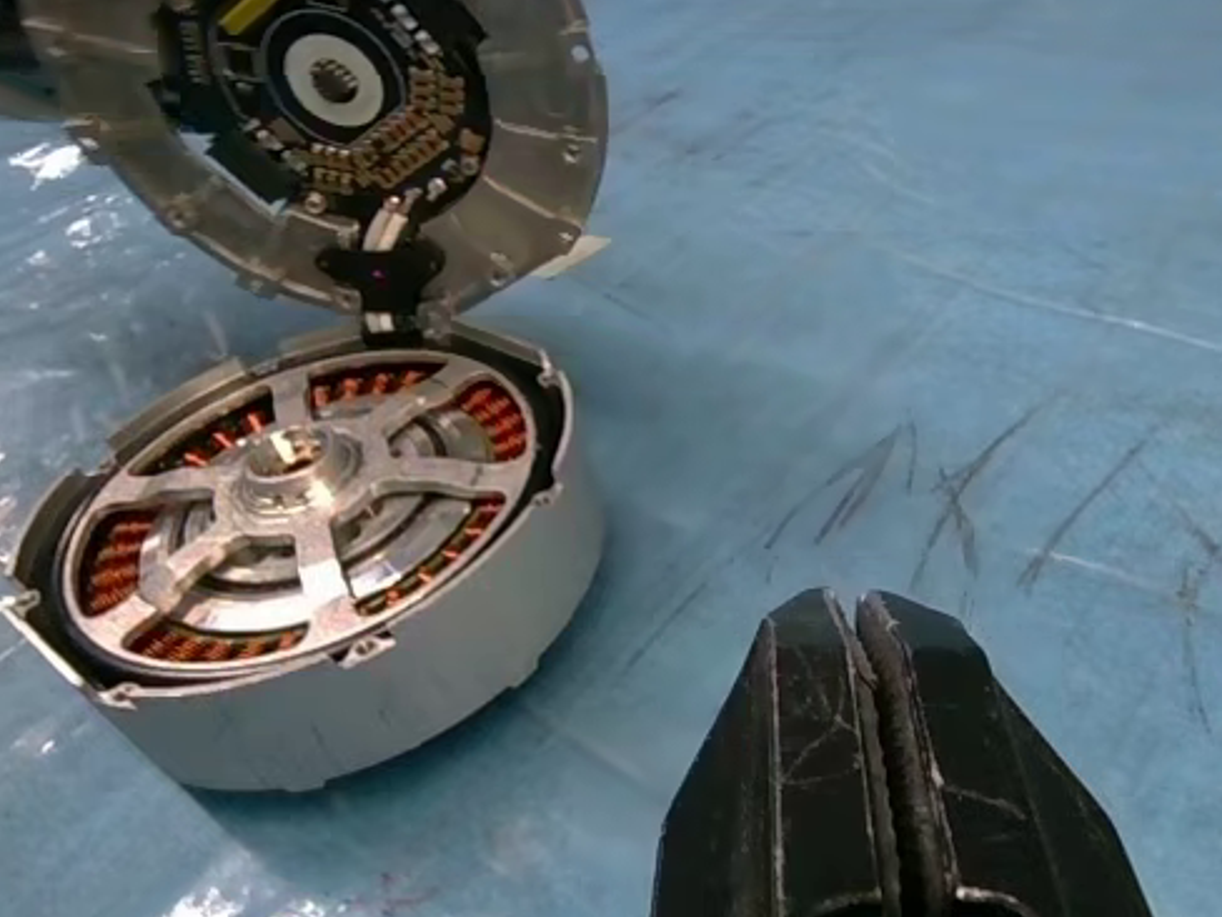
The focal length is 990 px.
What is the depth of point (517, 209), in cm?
19.2
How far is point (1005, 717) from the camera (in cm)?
7.7
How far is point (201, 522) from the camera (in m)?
0.171
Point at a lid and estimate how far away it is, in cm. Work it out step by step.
Position in the image: (354, 103)
Edge pixels: (68, 125), (604, 125)
Span in the image = 604 - 68 = 536 px
True span ≈ 9.2 cm
Depth = focal length × true span / span in the image = 990 × 9.2 / 536 = 17.0 cm
